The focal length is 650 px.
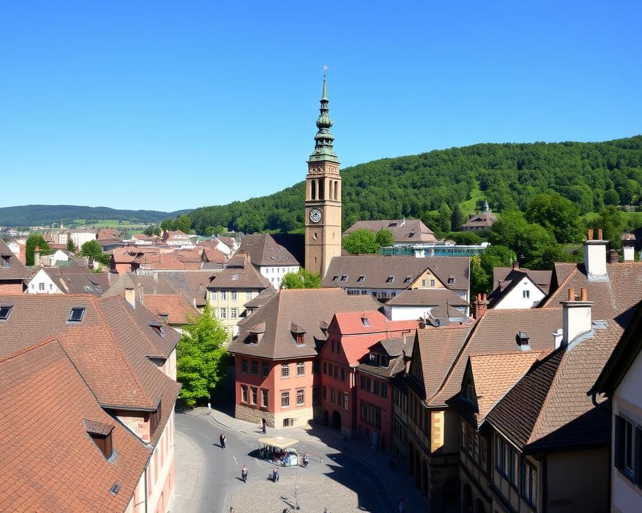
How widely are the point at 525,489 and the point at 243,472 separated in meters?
21.7

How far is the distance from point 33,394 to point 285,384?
3437cm

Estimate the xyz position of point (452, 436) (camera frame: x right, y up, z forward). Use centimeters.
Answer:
(640, -878, 3147)

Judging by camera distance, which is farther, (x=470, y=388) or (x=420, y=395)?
(x=420, y=395)

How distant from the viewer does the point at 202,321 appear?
5628cm

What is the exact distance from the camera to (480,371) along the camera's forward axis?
2592cm

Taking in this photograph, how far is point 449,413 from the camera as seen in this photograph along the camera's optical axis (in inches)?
1228

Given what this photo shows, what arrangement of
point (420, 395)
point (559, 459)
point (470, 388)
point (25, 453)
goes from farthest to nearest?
point (420, 395) > point (470, 388) > point (559, 459) > point (25, 453)

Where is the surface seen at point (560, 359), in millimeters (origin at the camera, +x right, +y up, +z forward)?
(8241, -3562, 22266)

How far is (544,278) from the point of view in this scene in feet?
221

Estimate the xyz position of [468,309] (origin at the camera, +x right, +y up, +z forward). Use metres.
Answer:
(16.99, -6.13, 74.44)

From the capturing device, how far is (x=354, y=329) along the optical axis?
50.1m

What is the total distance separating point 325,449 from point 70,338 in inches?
967

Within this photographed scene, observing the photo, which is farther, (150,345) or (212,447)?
(212,447)

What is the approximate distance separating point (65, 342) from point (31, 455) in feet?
36.2

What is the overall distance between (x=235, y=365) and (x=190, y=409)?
6619 mm

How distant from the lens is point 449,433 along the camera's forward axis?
1238 inches

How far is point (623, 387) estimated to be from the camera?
14.1m

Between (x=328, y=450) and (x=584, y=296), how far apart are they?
89.4 ft

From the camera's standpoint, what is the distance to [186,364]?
177ft

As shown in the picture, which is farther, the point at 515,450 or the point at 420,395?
the point at 420,395

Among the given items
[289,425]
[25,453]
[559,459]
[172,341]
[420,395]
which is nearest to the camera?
[25,453]

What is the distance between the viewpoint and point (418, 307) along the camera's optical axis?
65188mm
